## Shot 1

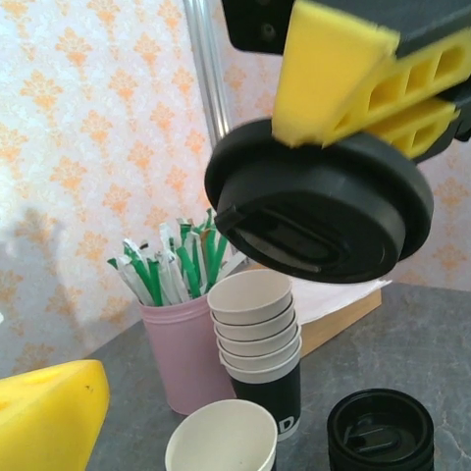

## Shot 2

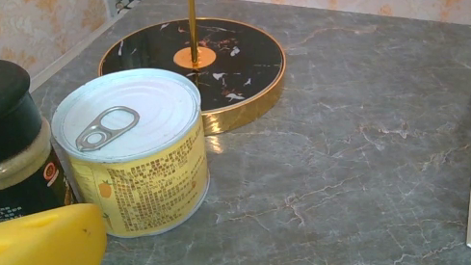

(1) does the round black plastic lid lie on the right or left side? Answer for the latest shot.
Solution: Left.
